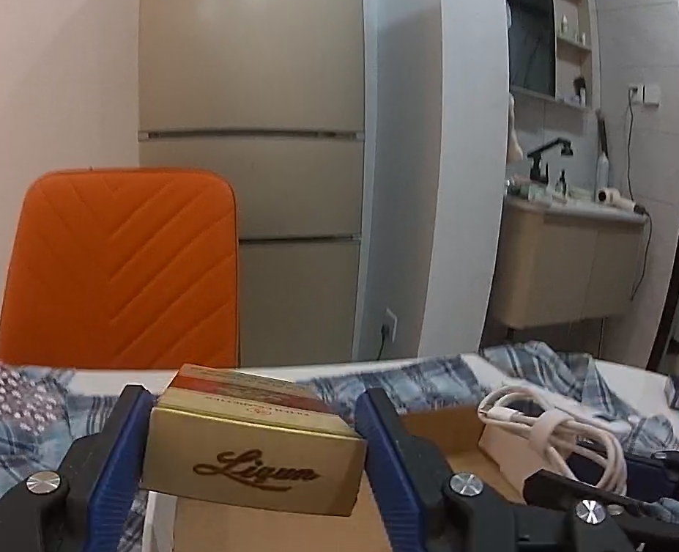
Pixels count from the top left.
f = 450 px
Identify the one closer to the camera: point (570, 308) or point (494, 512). point (494, 512)
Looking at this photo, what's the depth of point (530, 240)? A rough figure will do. 136 centimeters
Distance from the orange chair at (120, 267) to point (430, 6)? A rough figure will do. 112 centimeters
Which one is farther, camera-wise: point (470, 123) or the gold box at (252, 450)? point (470, 123)
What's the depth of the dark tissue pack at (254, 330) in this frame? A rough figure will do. No dark tissue pack in view, so I can't say.
